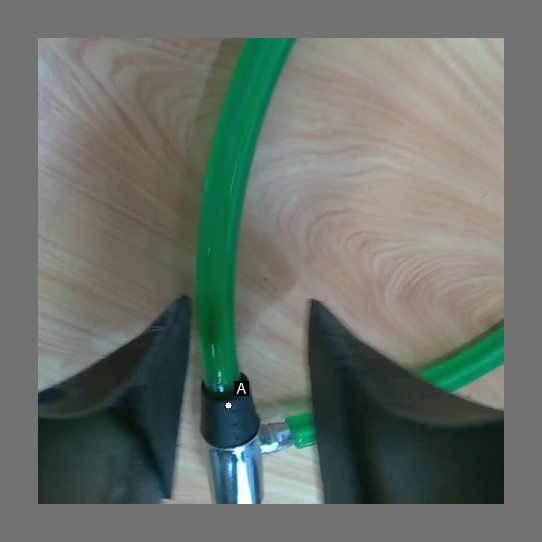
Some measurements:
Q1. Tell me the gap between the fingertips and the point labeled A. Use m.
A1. 0.03

